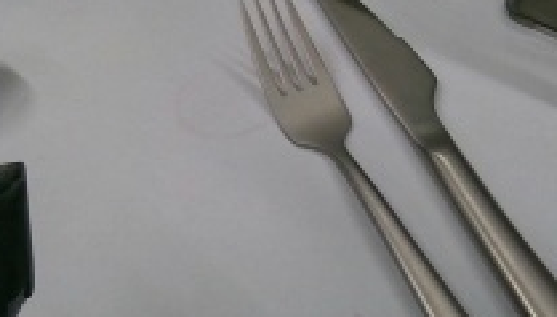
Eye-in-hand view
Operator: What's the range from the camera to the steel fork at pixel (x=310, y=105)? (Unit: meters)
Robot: 0.20
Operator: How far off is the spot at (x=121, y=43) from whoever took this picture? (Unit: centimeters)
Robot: 24
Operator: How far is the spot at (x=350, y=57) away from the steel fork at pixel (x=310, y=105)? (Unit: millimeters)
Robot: 28
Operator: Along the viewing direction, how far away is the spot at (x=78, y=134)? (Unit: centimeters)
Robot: 21
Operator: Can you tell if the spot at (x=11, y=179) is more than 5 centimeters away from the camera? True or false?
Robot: True.
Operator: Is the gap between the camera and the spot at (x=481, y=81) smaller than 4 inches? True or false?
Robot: False.
